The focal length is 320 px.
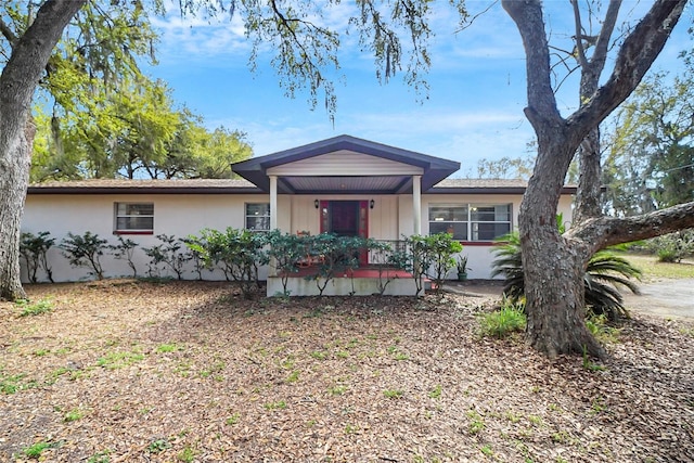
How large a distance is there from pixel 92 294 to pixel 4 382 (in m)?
4.98

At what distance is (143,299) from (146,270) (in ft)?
10.0

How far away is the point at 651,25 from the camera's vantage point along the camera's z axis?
3.48 metres

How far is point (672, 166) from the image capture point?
1925 centimetres

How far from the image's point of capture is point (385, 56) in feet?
20.5

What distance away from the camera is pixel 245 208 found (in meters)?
9.75

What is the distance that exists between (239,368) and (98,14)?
10330 mm

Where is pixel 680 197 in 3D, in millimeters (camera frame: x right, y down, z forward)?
(19694, -1985, 18766)

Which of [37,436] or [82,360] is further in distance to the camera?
[82,360]

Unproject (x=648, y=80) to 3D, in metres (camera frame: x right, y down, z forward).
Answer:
(18.89, -9.43, 19.88)

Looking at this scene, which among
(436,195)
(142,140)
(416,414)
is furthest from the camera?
(142,140)

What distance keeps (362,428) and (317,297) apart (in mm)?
4448

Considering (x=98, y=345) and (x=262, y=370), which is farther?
(x=98, y=345)

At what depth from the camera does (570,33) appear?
7.02m

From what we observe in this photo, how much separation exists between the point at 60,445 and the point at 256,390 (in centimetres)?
135

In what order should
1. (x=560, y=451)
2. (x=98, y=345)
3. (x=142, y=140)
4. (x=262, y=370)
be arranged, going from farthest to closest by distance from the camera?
1. (x=142, y=140)
2. (x=98, y=345)
3. (x=262, y=370)
4. (x=560, y=451)

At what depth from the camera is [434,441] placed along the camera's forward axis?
221 centimetres

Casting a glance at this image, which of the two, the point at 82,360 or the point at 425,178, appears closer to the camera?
the point at 82,360

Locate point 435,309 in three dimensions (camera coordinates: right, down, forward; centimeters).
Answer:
(164, 145, 589)

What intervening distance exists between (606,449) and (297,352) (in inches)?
114

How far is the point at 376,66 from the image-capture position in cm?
636

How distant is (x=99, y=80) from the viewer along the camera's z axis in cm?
891

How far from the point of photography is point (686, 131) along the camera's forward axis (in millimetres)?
19250
